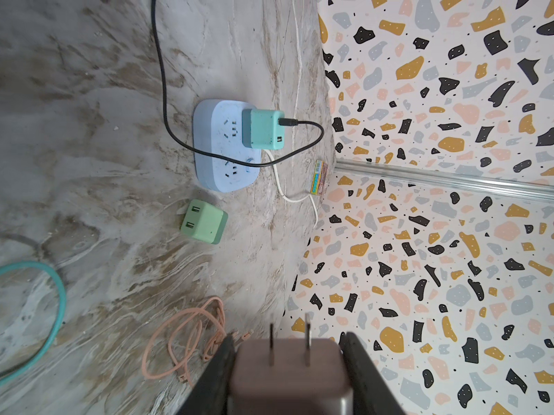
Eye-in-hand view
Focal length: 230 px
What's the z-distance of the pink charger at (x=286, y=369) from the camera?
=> about 7.6 centimeters
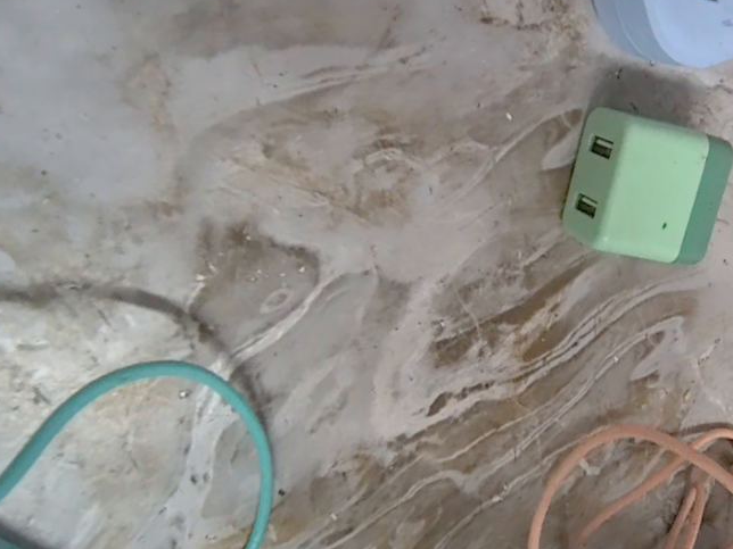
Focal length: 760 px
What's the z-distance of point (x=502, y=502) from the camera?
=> about 27.8 centimeters
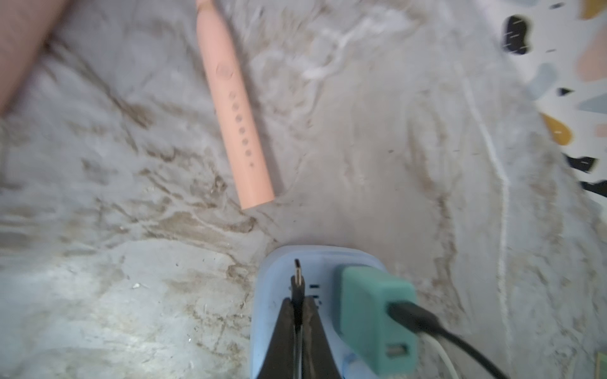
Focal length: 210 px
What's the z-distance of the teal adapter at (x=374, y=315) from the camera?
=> about 10.0 centimeters
